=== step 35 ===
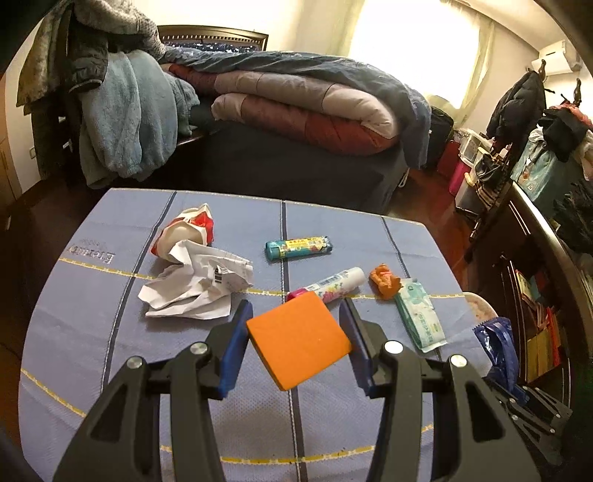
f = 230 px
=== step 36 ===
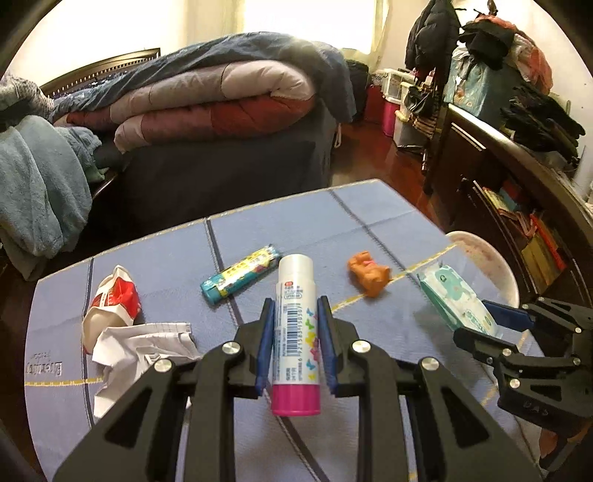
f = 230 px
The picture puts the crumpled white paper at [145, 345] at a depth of 5 inches.
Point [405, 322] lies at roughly 7 inches from the camera.
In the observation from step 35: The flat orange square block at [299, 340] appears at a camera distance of 4 inches.
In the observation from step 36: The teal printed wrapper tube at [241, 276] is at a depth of 8 inches.
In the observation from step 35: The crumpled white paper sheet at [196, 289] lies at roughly 7 inches from the camera.
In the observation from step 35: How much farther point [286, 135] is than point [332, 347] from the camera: 18 inches.
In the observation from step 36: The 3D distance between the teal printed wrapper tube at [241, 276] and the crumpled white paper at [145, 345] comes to 4 inches.
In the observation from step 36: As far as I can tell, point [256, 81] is 13 inches from the camera.
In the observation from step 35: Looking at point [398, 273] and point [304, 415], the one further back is point [398, 273].
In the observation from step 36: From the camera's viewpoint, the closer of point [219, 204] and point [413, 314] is point [413, 314].
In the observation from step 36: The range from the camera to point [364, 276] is 7 inches.
